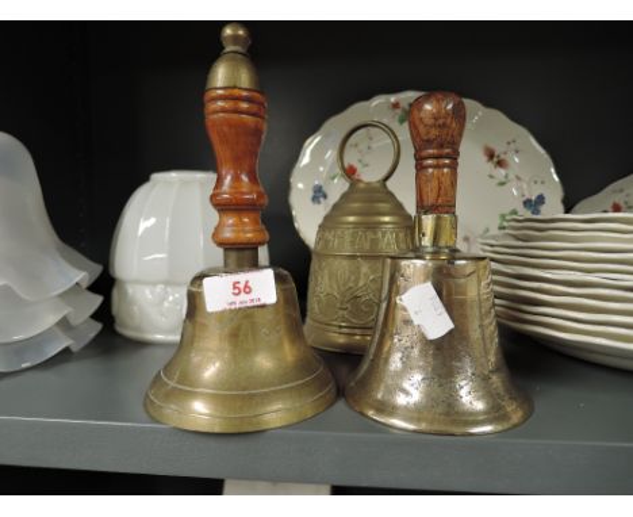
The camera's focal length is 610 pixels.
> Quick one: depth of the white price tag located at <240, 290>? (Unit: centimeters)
about 35.4 cm
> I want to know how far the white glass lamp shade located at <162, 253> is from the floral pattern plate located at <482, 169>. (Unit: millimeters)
about 322 mm
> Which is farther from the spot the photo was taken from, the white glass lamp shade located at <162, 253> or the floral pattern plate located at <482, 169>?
the floral pattern plate
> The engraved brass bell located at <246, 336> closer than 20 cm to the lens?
no
